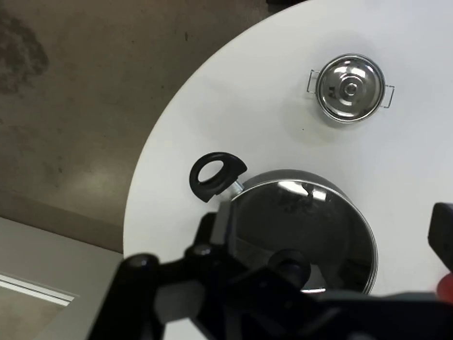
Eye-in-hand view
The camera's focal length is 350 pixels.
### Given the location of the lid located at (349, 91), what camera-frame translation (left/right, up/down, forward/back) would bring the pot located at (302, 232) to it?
2.8 inches to the right, 8.2 inches up and 0.4 inches forward.

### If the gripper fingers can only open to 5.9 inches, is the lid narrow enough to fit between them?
Yes.

